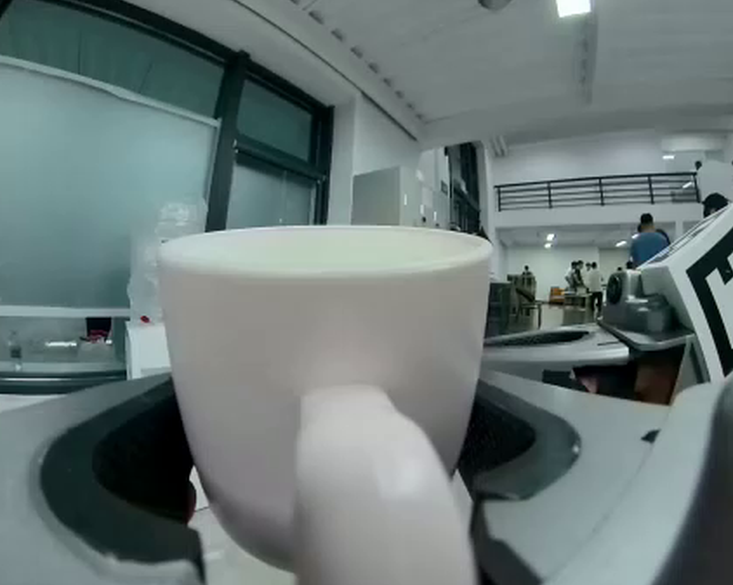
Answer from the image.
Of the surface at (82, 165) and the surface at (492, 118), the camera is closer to the surface at (82, 165).
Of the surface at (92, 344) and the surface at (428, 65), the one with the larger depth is the surface at (428, 65).
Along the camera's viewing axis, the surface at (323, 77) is 1.53 meters out.
